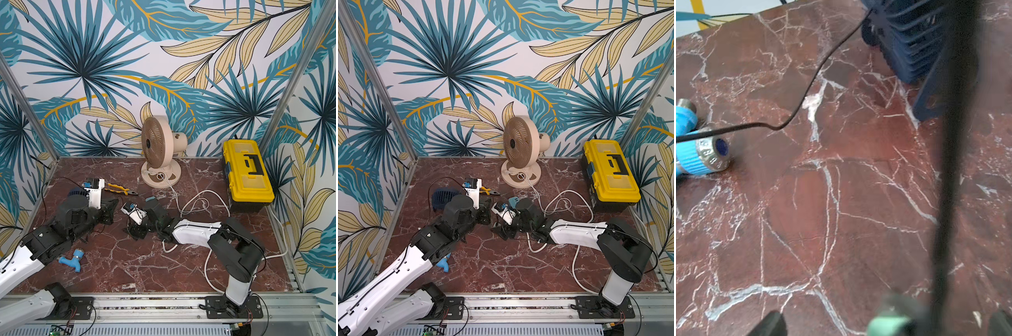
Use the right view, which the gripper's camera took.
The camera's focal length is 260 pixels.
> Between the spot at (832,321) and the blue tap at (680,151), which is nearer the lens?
the spot at (832,321)
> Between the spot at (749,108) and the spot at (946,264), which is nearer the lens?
the spot at (946,264)
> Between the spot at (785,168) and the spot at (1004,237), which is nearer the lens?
the spot at (1004,237)
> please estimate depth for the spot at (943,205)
206 mm
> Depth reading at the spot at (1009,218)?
193 mm
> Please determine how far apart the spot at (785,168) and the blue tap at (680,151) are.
86 mm
